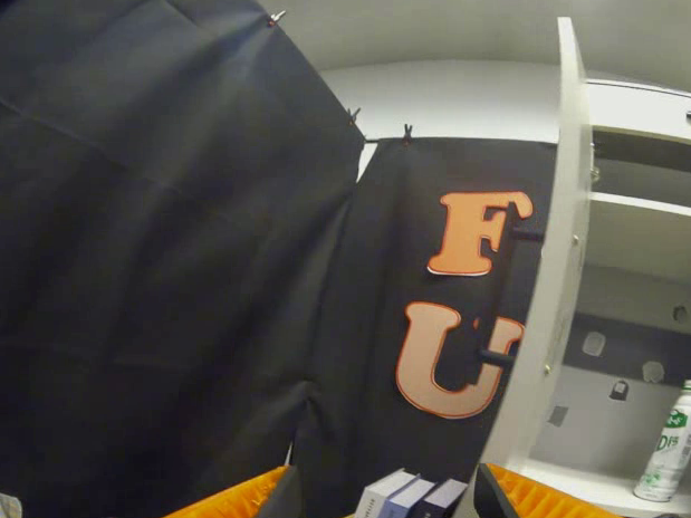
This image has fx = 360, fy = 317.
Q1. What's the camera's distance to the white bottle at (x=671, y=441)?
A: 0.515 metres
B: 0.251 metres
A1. B

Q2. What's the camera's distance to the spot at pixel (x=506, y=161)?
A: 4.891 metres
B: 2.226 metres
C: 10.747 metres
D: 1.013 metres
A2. D

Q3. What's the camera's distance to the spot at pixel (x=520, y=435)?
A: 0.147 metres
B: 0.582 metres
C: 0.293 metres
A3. A

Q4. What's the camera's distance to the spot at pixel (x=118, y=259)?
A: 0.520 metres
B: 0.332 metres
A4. A

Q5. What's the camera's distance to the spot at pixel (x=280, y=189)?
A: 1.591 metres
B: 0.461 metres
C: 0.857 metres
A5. C

